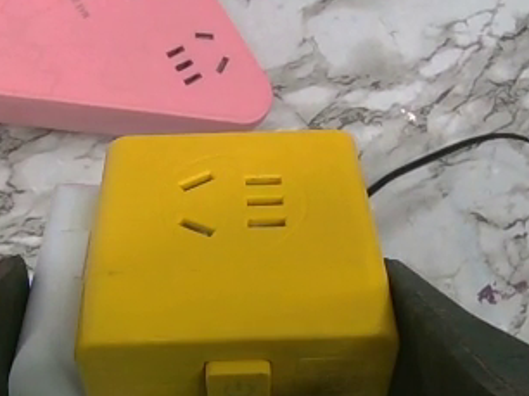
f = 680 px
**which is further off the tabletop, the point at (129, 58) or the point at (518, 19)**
The point at (129, 58).

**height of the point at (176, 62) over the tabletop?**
About 3.5 centimetres.

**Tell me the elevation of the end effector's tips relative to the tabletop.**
About 14.1 centimetres.

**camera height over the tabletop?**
About 29.1 centimetres.

